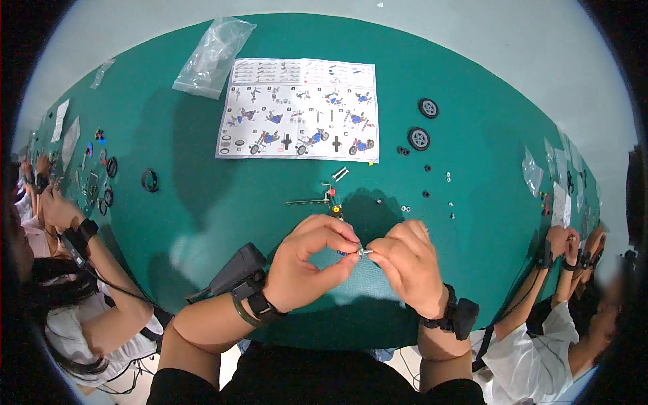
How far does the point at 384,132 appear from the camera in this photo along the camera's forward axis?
0.286 m

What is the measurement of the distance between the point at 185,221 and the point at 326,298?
0.783ft

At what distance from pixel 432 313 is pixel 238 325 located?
23.6 cm

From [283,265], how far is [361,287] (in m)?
0.145

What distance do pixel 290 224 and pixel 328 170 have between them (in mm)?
87

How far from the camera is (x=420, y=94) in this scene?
0.294 m

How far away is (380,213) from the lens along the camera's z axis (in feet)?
0.930

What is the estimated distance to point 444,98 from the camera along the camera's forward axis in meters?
0.298

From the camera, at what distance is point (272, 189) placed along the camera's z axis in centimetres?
27.2

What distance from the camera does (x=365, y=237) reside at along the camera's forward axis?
0.936ft

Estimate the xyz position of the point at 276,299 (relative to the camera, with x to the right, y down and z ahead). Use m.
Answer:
(-0.051, 0.105, 0.193)

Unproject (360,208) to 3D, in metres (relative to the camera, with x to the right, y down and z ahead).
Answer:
(0.047, 0.014, 0.283)

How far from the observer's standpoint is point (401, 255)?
7.28 inches

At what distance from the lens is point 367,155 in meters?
0.280

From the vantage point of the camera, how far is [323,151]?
0.904 ft

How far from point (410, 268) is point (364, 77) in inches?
10.97

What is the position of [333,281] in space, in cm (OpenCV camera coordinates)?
(0.7, 8.3, 19.5)

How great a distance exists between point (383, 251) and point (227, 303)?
19.0cm
